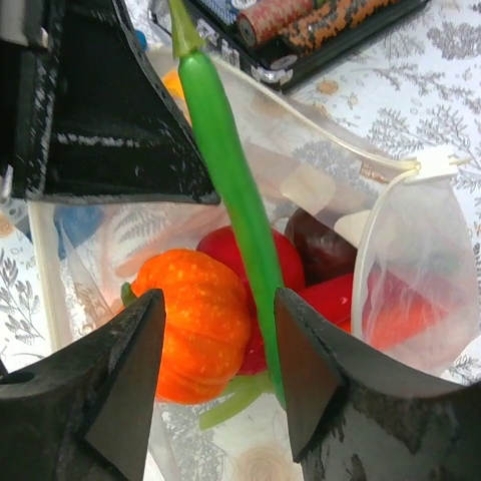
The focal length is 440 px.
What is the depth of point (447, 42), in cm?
42.5
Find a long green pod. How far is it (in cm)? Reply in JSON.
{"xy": [211, 115], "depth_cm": 15.7}
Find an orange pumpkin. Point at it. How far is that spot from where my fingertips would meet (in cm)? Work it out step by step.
Where the fingertips would meet: pixel (218, 298), depth ~ 14.9 cm
Orange pumpkin: pixel (208, 320), depth ~ 20.0 cm
Forward = object depth - fingertip depth = 20.0 - 14.9 = 5.1 cm
Right of the fingertips ~ -0.5 cm
Down from the fingertips ~ 1.6 cm
Total distance = sqrt(forward**2 + right**2 + down**2) = sqrt(5.1**2 + (-0.5)**2 + 1.6**2) = 5.4 cm
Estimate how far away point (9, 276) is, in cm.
38.5
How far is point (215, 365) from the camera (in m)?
0.199
